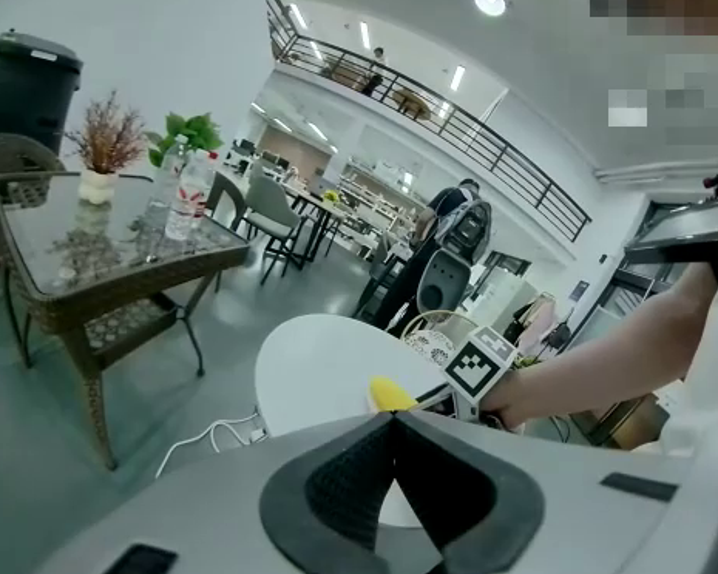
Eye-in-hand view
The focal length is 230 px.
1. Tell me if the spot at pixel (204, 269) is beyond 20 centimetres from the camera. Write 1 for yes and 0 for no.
1
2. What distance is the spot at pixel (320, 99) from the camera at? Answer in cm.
roughly 400.6 centimetres
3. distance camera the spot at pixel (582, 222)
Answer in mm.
roughly 3785 millimetres
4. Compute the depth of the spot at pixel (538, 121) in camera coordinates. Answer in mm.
roughly 3561 millimetres
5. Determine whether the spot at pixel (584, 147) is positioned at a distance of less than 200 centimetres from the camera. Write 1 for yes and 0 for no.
0
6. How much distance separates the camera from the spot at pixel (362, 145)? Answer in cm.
roughly 484.7 centimetres
